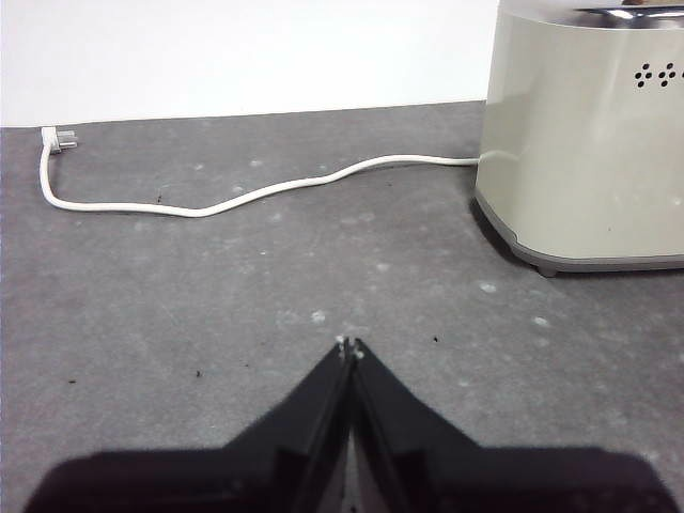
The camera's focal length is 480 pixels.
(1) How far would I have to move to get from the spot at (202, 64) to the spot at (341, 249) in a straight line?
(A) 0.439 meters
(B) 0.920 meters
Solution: (A)
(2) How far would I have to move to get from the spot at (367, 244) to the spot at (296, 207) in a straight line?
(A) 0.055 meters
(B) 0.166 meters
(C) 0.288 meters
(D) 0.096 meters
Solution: (D)
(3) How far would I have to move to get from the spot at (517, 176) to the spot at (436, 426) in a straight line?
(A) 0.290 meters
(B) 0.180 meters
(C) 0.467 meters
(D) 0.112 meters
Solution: (A)
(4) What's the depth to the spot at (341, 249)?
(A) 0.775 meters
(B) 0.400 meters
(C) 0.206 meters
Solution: (B)
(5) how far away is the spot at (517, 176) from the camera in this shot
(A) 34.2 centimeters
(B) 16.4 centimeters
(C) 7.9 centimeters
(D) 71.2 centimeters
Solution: (A)
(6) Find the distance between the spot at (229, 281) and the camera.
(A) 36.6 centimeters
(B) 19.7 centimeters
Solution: (A)
